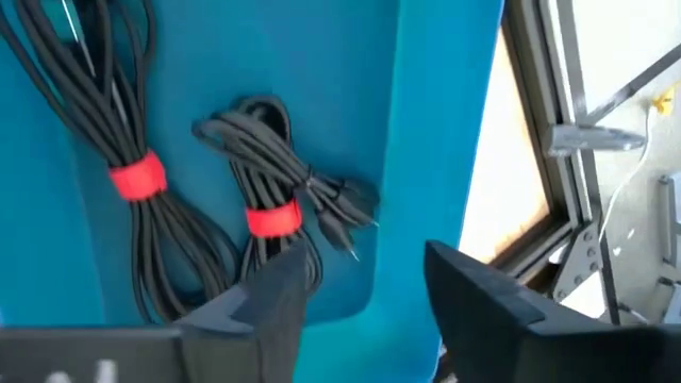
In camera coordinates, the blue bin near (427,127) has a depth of 19.6 centimeters.
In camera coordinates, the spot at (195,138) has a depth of 17.9 centimeters.
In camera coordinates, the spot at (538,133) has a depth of 26.1 centimeters.
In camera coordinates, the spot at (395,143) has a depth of 22.2 centimeters.
